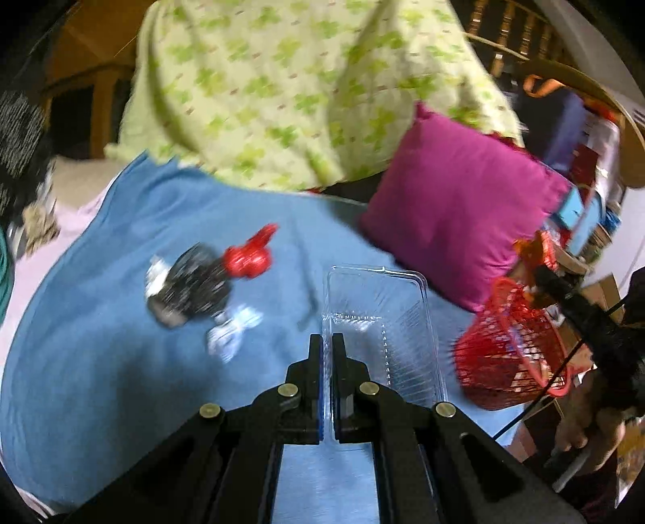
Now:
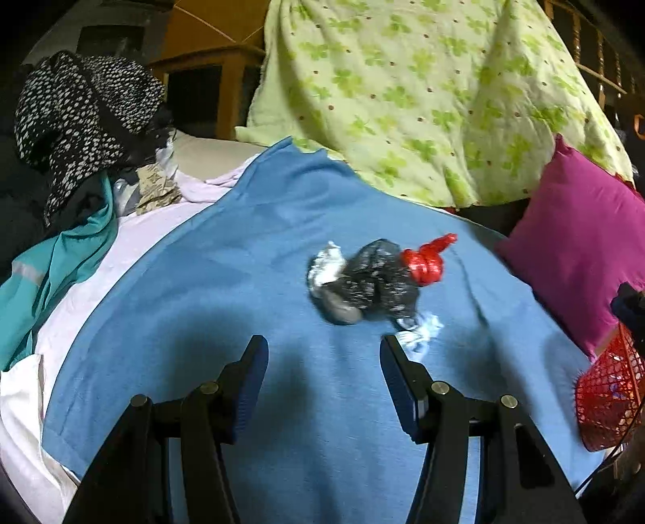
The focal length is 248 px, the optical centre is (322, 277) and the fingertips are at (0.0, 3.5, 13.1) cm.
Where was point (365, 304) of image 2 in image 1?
[183, 307]
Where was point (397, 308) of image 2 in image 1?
[204, 308]
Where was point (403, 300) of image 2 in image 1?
[215, 298]
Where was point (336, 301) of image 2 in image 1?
[160, 309]
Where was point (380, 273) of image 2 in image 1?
[194, 277]
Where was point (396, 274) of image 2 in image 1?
[210, 275]
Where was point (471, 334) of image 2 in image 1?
[299, 317]
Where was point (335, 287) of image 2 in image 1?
[158, 297]
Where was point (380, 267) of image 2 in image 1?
[193, 272]
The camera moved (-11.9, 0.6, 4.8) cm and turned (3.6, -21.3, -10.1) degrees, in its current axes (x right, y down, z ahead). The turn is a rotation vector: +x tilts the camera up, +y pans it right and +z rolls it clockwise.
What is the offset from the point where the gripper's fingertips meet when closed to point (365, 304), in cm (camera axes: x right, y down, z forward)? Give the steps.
Match in image 1: (183, 307)
Lens distortion: too large to triangulate
Estimated depth ≈ 27.4 cm
Right of the camera = (x − centre x) × depth ÷ focal length = (365 − 322) × 27.4 ÷ 248 = 4.8 cm
Down from the camera = (y − centre y) × depth ÷ focal length = (304 − 277) × 27.4 ÷ 248 = 3.0 cm
From the fingertips = (right, down, depth) − fingertips = (4.8, 3.0, 27.4) − (0.0, 3.5, 13.1) = (4.8, -0.5, 14.3) cm
Between the fingers? no
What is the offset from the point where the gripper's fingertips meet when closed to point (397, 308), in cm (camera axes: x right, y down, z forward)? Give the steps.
Match in image 1: (204, 308)
Lens distortion: too large to triangulate
Estimated depth ≈ 26.1 cm
Right of the camera ≈ 8.3 cm
Down from the camera ≈ 3.5 cm
From the fingertips = (right, down, depth) − fingertips = (8.3, 3.5, 26.1) − (0.0, 3.5, 13.1) = (8.3, 0.0, 13.0) cm
Between the fingers? no
